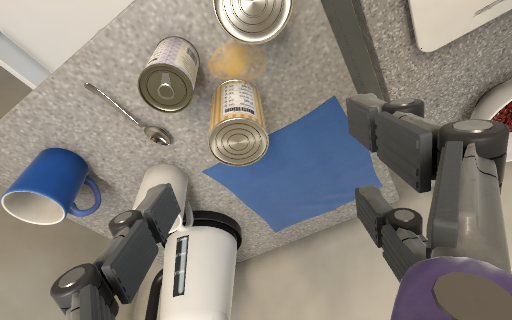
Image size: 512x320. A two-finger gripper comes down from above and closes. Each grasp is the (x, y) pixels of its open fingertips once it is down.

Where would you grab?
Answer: [[203, 129], [272, 127]]

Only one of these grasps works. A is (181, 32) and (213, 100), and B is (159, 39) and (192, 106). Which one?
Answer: B

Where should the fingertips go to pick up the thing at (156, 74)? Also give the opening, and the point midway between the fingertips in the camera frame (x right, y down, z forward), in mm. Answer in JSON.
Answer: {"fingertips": [[135, 61], [202, 92]], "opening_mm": 79, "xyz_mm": [-98, -95, 304]}

